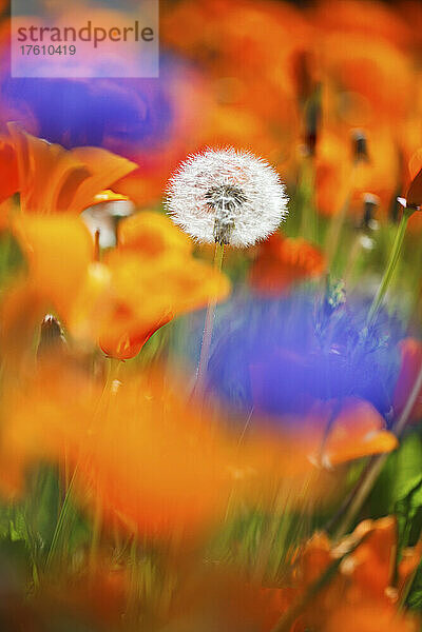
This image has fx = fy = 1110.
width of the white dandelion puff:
4.3cm.
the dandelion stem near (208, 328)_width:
0.3cm.
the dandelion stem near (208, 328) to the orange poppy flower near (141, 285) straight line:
2.9cm.
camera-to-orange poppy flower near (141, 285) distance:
40.3cm.
